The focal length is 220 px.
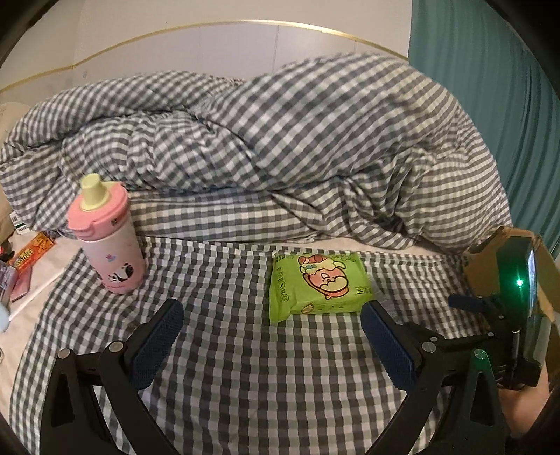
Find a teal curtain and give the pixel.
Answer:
(490, 88)

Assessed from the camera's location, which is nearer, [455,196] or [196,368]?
[196,368]

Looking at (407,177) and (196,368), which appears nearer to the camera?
(196,368)

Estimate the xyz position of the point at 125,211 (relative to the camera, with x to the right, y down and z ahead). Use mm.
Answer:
(-165, -31, 201)

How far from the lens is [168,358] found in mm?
187

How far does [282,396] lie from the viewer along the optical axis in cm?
17.2

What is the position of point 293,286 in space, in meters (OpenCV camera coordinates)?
(0.025, 0.053, 0.241)

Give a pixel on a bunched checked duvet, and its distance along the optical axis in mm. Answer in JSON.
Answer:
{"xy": [280, 140], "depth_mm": 237}

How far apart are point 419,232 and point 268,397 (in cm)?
35.2

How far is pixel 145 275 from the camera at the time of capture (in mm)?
279

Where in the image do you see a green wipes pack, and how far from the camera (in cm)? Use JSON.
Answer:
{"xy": [319, 284], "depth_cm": 24.6}

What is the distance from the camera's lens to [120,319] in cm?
20.6

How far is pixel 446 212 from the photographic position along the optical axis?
11.21 inches

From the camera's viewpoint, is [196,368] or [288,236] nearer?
[196,368]

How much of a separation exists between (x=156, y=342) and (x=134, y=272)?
22.0 cm

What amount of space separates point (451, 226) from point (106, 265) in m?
0.538

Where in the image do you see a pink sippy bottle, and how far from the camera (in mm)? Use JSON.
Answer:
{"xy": [107, 238], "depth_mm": 186}

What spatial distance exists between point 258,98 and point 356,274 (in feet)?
0.825

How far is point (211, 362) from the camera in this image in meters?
0.194

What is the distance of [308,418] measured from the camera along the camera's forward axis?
0.154 m

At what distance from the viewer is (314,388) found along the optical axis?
0.592 ft
